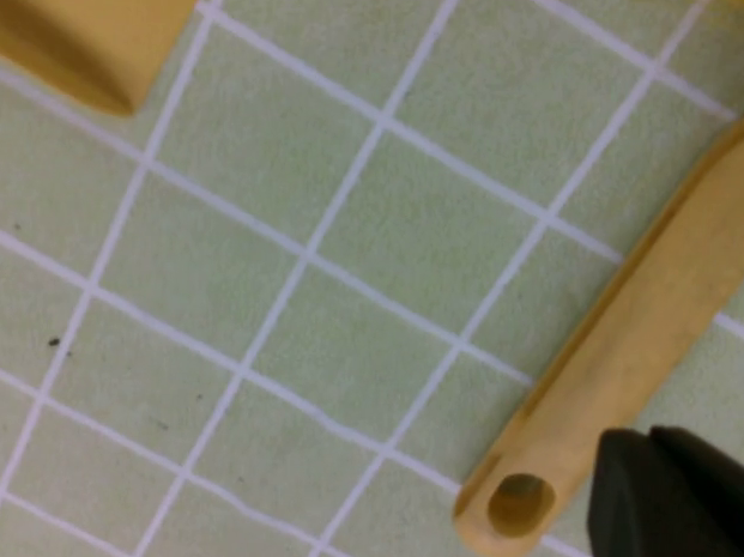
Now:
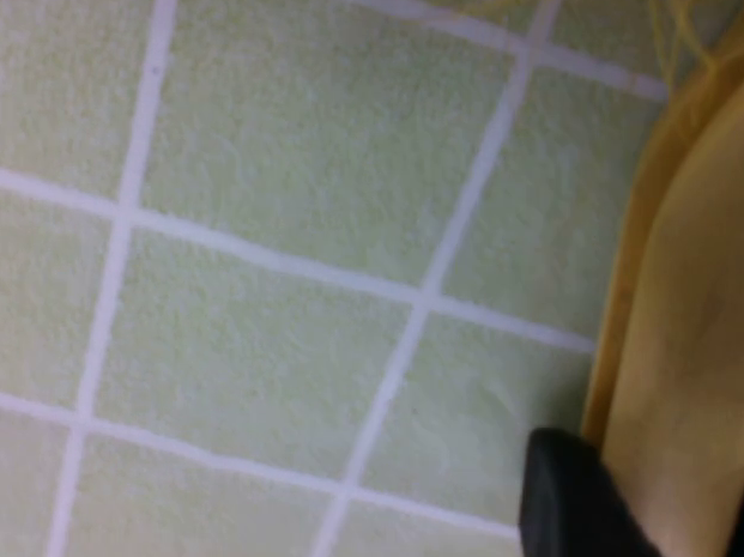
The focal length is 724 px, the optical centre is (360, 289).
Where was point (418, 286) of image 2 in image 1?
[545, 207]
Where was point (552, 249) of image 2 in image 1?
[636, 200]
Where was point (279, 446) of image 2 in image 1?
[424, 300]
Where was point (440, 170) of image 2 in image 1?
[580, 134]
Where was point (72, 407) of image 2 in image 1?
[300, 243]
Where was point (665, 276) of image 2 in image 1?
[705, 221]
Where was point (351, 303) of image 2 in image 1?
[501, 209]
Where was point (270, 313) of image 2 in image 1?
[447, 205]
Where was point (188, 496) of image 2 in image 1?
[352, 324]
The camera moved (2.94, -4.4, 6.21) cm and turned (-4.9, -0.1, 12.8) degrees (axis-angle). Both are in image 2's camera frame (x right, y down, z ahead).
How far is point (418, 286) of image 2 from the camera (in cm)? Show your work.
Match in image 1: (545, 207)
Lens distortion: small
Corrected for the turn = (545, 207) rotated by (4.9, 0.1, -12.8) degrees = (519, 104)
Parallax in y = 104 − 286 = -182 px
Pixels from centre = 104 − 289 = -185 px
Depth = (focal length × move down − pixels from centre × move ahead) ÷ parallax = (724 × (-4.4) − (-185) × 6.21) ÷ (-182) = (-3185.6 − (-1148.85)) ÷ (-182) = -2036.75 ÷ (-182) = 11.2 cm
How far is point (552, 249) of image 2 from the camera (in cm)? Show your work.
Match in image 1: (636, 200)
Lens distortion: small
Corrected for the turn = (636, 200) rotated by (4.9, 0.1, -12.8) degrees = (608, 76)
Parallax in y = 76 − 249 = -173 px
Pixels from centre = 76 − 289 = -213 px
Depth = (focal length × move down − pixels from centre × move ahead) ÷ parallax = (724 × (-4.4) − (-213) × 6.21) ÷ (-173) = (-3185.6 − (-1322.73)) ÷ (-173) = -1862.87 ÷ (-173) = 10.8 cm
